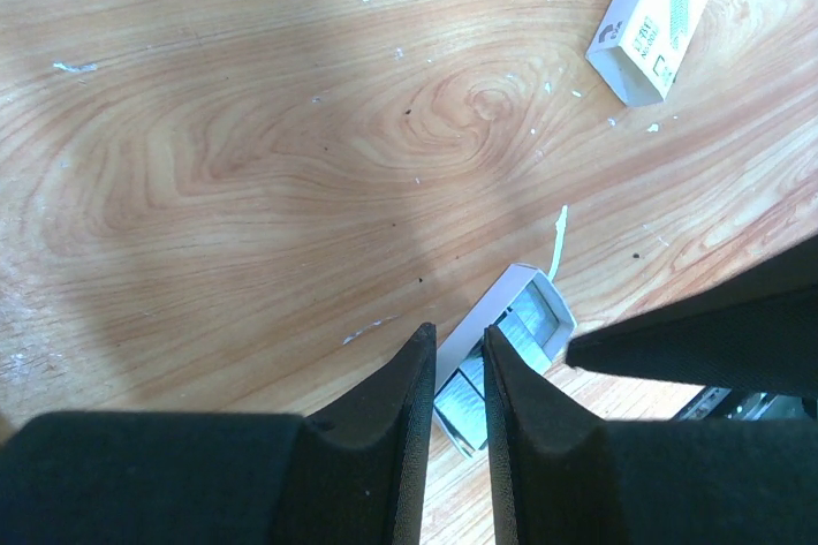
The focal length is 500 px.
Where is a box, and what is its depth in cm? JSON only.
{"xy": [645, 31], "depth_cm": 16.8}
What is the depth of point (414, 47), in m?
0.139
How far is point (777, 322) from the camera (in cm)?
10.1
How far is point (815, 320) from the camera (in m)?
0.097
